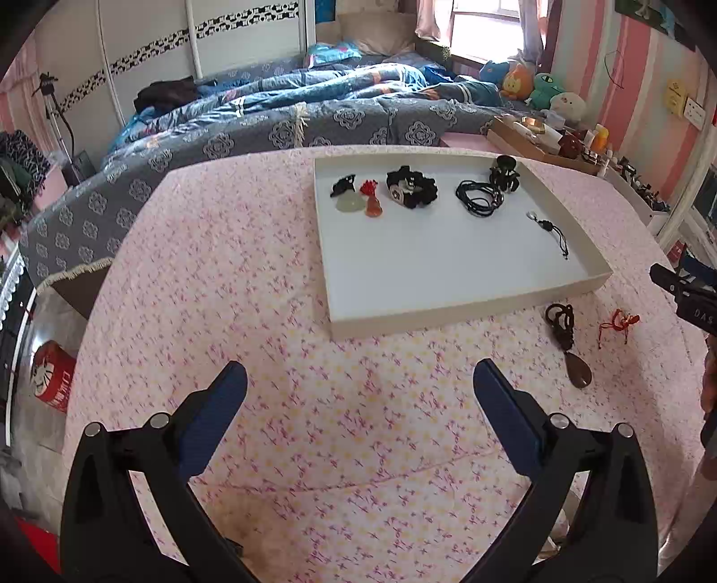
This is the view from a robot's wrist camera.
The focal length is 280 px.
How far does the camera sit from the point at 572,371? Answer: Around 19.3 cm.
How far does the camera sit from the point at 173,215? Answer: Around 31.6 cm.
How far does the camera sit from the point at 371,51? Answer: Around 165.8 cm.
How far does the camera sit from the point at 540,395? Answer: Around 18.6 cm.
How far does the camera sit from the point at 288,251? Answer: Around 27.4 cm.
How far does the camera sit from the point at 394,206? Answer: Around 31.6 cm.
